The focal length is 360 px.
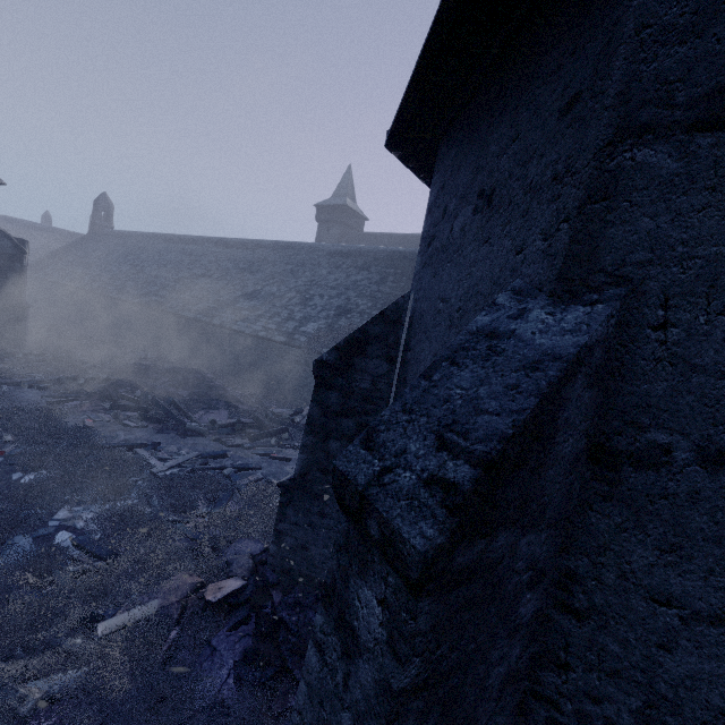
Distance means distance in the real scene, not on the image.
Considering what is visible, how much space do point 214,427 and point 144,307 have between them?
17.0 meters

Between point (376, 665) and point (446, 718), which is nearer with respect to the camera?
point (376, 665)

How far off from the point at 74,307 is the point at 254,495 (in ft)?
105

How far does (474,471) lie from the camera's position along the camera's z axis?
1.33 meters

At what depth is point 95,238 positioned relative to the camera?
39188 millimetres

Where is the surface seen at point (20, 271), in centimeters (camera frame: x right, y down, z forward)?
(-1611, -430, 1709)

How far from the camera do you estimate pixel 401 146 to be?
5062 millimetres

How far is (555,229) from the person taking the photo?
2.00 meters

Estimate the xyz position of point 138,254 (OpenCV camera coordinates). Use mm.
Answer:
(-20020, -9681, 32438)

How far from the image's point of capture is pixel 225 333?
20.2 meters

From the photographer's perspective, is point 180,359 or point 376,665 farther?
point 180,359

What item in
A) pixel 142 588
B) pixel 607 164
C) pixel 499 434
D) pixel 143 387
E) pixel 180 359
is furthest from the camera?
pixel 180 359

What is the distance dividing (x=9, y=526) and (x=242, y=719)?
534 cm

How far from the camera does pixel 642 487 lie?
170cm

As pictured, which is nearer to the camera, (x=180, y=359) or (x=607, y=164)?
(x=607, y=164)

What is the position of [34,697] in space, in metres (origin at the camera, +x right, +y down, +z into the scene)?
(-3.48, 3.55, 3.85)

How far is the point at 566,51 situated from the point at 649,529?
8.81ft

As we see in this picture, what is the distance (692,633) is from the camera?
1.61 meters

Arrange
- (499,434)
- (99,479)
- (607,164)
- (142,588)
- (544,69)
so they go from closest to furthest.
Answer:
1. (499,434)
2. (607,164)
3. (544,69)
4. (142,588)
5. (99,479)

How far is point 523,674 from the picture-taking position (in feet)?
6.36

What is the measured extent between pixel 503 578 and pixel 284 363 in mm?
16868

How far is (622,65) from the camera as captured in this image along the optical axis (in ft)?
5.65

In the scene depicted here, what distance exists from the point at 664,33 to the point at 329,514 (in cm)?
543
